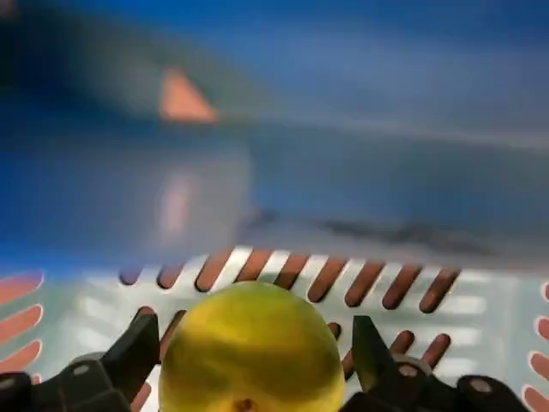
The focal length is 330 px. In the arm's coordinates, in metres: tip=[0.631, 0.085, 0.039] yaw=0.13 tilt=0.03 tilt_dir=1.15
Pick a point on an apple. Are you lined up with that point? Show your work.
Apple: pixel (251, 350)
Spot straight below the gripper: (258, 318)
Offset right in the picture ≈ -0.001 m
Offset up in the picture ≈ 0.001 m
Picture right, in the arm's axes = (cos(yaw), sin(yaw)) = (cos(0.13), sin(0.13)) = (0.992, 0.130)
Picture up, in the arm's axes = (-sin(yaw), cos(yaw)) = (-0.130, 0.992)
Move = offset right * picture right + offset up * picture up = -0.001 * (0.992, 0.130) + 0.001 * (-0.130, 0.992) = (-0.001, 0.001) m
Target = tip + move = (0.631, 0.085) + (-0.001, 0.001) = (0.630, 0.086) m
Length of the move = sqrt((-0.001)^2 + 0.001^2) = 0.001 m
Lined up (within 0.02 m)? 0.001 < 0.02, so yes
